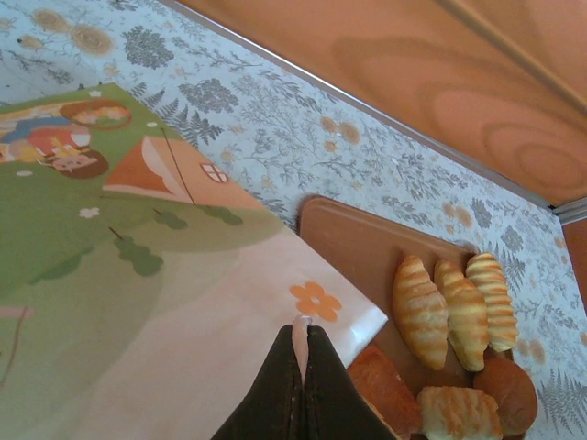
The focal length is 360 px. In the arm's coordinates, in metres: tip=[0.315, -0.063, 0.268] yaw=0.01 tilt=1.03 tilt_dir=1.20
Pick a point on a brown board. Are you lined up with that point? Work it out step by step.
Brown board: pixel (365, 247)
Where the gripper would land, going straight down: (138, 377)
Error right in the picture: about 0.257 m
Error up in the picture: about 0.165 m
Picture right, in the arm's axes = (cos(yaw), sin(yaw)) = (cos(0.01), sin(0.01)) = (1.000, 0.010)
Picture up, in the arm's axes = (-sin(yaw), cos(yaw)) = (-0.010, 1.000)
Move = error right * picture right + error up * picture up = 0.257 * (1.000, 0.010) + 0.165 * (-0.010, 1.000) = (0.255, 0.168) m
Goal = tip + move = (0.315, -0.063) + (0.255, 0.168) = (0.570, 0.105) m
Length of the move = sqrt(0.255^2 + 0.168^2) = 0.305 m
Lined up (within 0.02 m)? 0.305 >= 0.02, so no
